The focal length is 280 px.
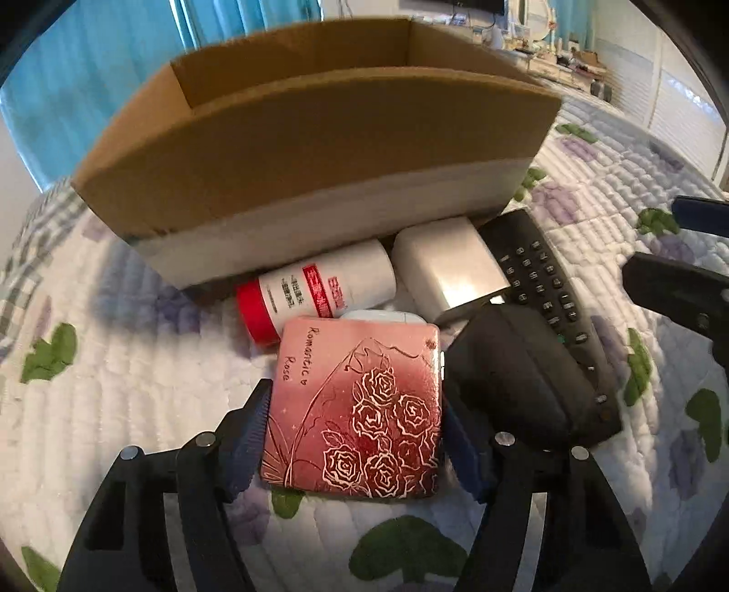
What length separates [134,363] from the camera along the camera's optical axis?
0.11m

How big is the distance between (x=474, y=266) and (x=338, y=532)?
0.14 m

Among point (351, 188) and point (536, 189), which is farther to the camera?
point (536, 189)

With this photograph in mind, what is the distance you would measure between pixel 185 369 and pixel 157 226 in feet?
0.25

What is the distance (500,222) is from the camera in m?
0.15

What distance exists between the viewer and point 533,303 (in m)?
0.13

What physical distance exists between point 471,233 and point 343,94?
0.343ft

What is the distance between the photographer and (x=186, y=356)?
0.430 feet

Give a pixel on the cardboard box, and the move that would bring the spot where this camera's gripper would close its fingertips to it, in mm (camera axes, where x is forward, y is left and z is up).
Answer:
[318,136], offset (-51, 12, 93)

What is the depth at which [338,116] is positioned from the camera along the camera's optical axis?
75 millimetres

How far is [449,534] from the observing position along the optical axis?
0.260 feet

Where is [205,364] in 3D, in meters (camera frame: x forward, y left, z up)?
(0.131, 0.078, -0.028)

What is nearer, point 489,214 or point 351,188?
point 351,188

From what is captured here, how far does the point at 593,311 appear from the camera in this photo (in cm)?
12.3

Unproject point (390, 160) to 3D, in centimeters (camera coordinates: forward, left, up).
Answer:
(9.7, -1.4, 5.8)

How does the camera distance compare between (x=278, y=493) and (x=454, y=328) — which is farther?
(x=454, y=328)

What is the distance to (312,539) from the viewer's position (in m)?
0.08

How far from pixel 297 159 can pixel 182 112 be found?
168 mm
